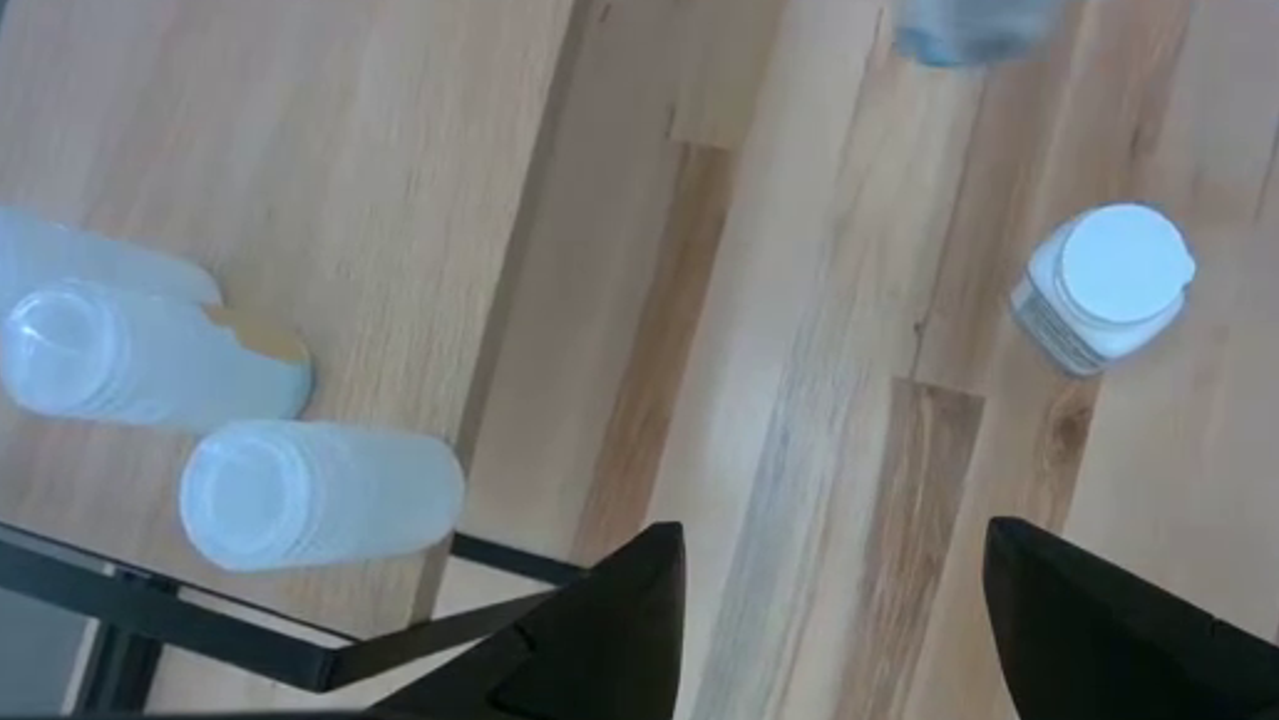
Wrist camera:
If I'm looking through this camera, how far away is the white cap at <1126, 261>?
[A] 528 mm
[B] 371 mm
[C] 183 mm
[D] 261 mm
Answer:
[D] 261 mm
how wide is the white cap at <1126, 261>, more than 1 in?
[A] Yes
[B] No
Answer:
[A] Yes
